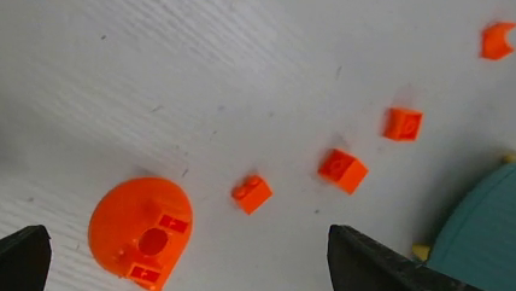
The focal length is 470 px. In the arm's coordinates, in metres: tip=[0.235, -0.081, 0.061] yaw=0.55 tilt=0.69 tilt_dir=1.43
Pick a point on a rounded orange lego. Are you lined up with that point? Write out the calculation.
Rounded orange lego: pixel (140, 228)
Going straight down, the gripper lands at: (130, 184)
Error right in the picture ≈ 0.000 m
Error up in the picture ≈ -0.017 m
Picture right, in the arm's axes = (cos(yaw), sin(yaw)) = (cos(0.55), sin(0.55)) = (0.853, 0.523)
Picture up, in the arm's axes = (-sin(yaw), cos(yaw)) = (-0.523, 0.853)
Move = error right × picture right + error up × picture up = 0.000 × (0.853, 0.523) + (-0.017) × (-0.523, 0.853) = (0.009, -0.015) m
New position = tip + move = (0.235, -0.081) + (0.009, -0.015) = (0.244, -0.096) m
Distance to move = √(0.009² + (-0.015)²) = 0.017 m
Lined up (within 0.02 m)? 0.017 < 0.02, so yes
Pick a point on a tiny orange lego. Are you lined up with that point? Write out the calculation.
Tiny orange lego: pixel (342, 170)
Going straight down, the gripper lands at: (130, 184)
Error right in the picture ≈ 0.106 m
Error up in the picture ≈ -0.010 m, ignoring height (the point only appears above the landing spot because of the viewpoint)
Picture right, in the arm's axes = (cos(yaw), sin(yaw)) = (cos(0.55), sin(0.55)) = (0.853, 0.523)
Picture up, in the arm's axes = (-sin(yaw), cos(yaw)) = (-0.523, 0.853)
Move = error right × picture right + error up × picture up = 0.106 × (0.853, 0.523) + (-0.010) × (-0.523, 0.853) = (0.096, 0.047) m
New position = tip + move = (0.235, -0.081) + (0.096, 0.047) = (0.331, -0.034) m
Distance to move = √(0.096² + 0.047²) = 0.107 m
Lined up (within 0.02 m)? 0.107 ≥ 0.02, so no
